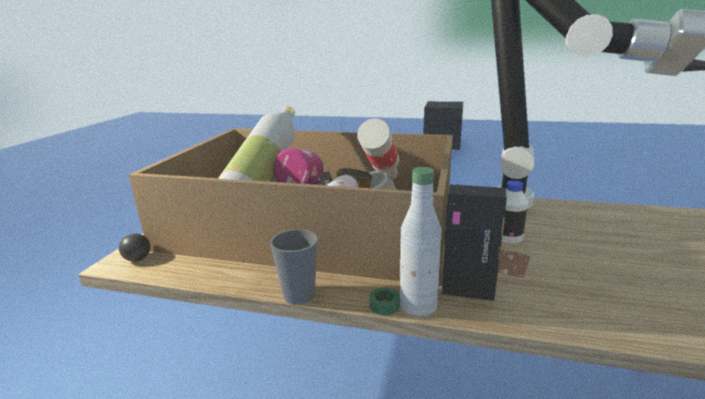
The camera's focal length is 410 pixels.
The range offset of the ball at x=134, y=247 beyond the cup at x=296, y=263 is sixteen centimetres.
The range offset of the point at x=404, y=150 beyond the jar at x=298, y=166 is twenty-one centimetres.
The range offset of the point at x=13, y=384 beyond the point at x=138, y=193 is sixty centimetres.
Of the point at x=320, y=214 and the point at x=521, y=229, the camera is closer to the point at x=320, y=214.
